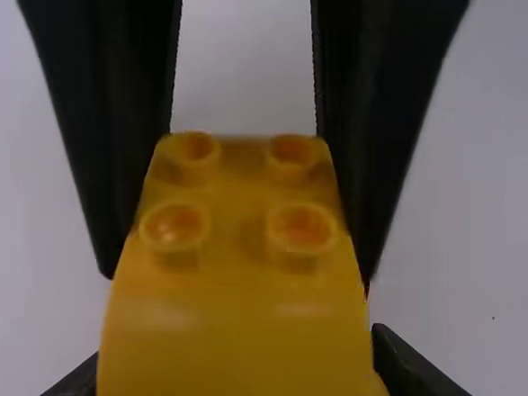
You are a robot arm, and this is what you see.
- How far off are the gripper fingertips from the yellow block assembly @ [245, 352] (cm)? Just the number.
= 4.6
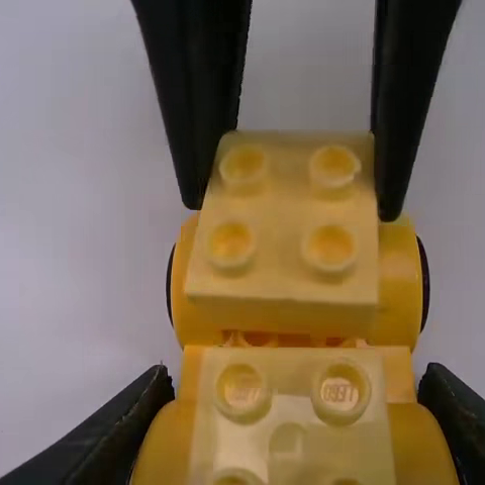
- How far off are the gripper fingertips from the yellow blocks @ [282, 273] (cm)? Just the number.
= 4.2
